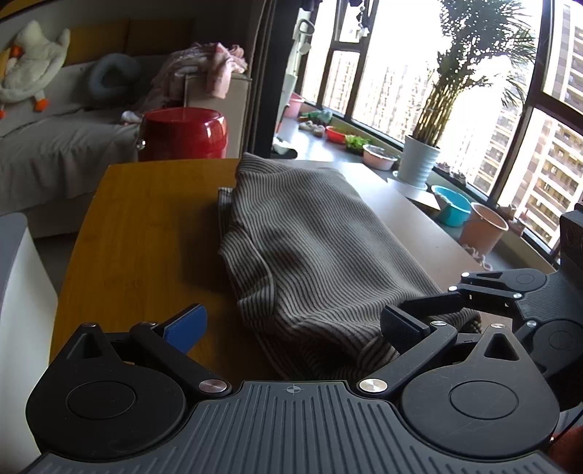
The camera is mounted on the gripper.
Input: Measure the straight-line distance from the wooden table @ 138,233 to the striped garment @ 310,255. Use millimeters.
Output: 196
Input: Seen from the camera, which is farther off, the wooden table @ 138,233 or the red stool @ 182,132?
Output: red stool
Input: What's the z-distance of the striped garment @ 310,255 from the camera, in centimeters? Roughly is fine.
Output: 24
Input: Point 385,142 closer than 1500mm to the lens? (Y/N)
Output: N
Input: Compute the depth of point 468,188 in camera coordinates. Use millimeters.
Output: 1793
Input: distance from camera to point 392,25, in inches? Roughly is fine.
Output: 82
